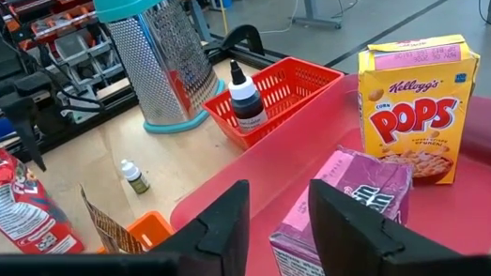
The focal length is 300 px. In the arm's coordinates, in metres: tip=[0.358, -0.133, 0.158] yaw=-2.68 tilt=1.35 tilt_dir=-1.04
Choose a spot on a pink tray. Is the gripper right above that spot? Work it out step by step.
Pink tray: pixel (460, 211)
Spot straight below the gripper: (298, 255)
Gap right in the image ~ 0.128 m
Gap up in the image ~ 0.098 m
Image right, in the arm's axes = (cos(yaw), sin(yaw)) = (cos(-2.68), sin(-2.68)) = (-0.895, -0.445)
Image up, in the arm's axes = (-sin(yaw), cos(yaw)) = (0.445, -0.895)
Move = gap right * image right + gap up * image up = 0.128 * (-0.895, -0.445) + 0.098 * (0.445, -0.895) = (-0.071, -0.145) m
Target = tip + move = (0.358, -0.133) + (-0.071, -0.145) = (0.287, -0.278) m
Length of the move = sqrt((-0.071)**2 + (-0.145)**2) = 0.161 m
Lined up (within 0.02 m)? 0.161 >= 0.02, so no
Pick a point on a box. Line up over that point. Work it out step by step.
Box: pixel (417, 72)
Spot straight below the gripper: (298, 255)
Gap right in the image ~ 0.108 m
Gap up in the image ~ 0.137 m
Image right, in the arm's axes = (cos(yaw), sin(yaw)) = (cos(-2.68), sin(-2.68)) = (-0.895, -0.445)
Image up, in the arm's axes = (-sin(yaw), cos(yaw)) = (0.445, -0.895)
Move = gap right * image right + gap up * image up = 0.108 * (-0.895, -0.445) + 0.137 * (0.445, -0.895) = (-0.036, -0.171) m
Target = tip + move = (0.358, -0.133) + (-0.036, -0.171) = (0.322, -0.304) m
Length of the move = sqrt((-0.036)**2 + (-0.171)**2) = 0.175 m
Lined up already (within 0.02 m)? 0.175 >= 0.02, so no
